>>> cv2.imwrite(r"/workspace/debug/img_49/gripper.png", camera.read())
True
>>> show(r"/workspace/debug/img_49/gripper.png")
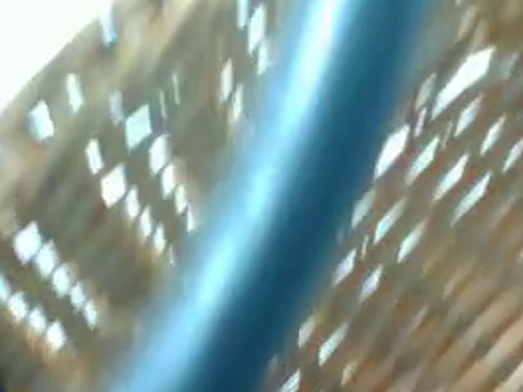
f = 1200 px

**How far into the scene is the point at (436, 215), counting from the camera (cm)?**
24.0 centimetres

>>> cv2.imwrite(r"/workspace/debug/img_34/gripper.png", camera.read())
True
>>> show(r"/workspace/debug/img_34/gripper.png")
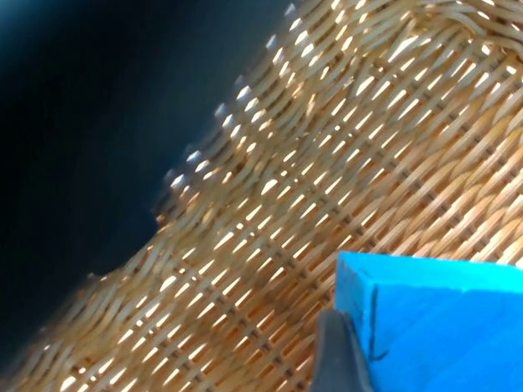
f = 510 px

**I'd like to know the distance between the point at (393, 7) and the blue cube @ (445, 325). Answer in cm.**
13.4 centimetres

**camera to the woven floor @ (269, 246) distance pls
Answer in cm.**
18.3 centimetres

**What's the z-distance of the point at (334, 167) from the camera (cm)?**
18.6 centimetres

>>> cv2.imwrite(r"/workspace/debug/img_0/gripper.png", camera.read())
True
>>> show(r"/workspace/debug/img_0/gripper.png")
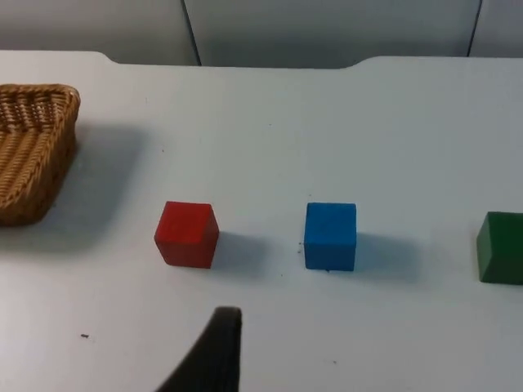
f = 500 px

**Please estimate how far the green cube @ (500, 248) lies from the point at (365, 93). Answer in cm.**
29.6 centimetres

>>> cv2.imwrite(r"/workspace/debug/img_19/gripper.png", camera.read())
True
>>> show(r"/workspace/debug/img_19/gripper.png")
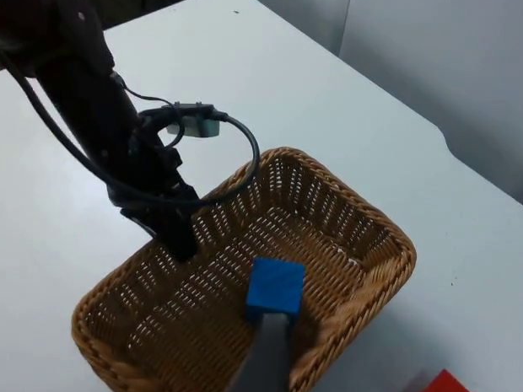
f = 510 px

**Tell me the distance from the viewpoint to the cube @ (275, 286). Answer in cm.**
47.2 centimetres

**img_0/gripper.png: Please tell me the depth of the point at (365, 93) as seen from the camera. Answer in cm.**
66.2 centimetres

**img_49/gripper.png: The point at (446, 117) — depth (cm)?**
24.3 centimetres

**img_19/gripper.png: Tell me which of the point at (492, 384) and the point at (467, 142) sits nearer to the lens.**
the point at (492, 384)

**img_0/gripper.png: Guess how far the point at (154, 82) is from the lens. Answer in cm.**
73.2 centimetres

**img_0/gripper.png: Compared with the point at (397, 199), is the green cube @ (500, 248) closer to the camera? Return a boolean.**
true

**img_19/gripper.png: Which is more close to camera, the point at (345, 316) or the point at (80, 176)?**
the point at (345, 316)

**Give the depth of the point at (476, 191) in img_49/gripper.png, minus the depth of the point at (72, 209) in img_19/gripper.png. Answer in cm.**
-38.1 centimetres

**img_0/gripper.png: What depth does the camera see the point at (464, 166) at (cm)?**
56.8 centimetres

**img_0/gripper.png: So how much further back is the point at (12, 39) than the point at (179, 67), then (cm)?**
12.1 centimetres

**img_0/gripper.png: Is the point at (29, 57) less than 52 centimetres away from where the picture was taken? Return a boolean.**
false

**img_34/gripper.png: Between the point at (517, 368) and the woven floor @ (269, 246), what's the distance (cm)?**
9.9 centimetres

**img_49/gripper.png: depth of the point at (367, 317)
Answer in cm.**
23.6 centimetres

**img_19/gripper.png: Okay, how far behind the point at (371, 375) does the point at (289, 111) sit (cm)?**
24.5 centimetres

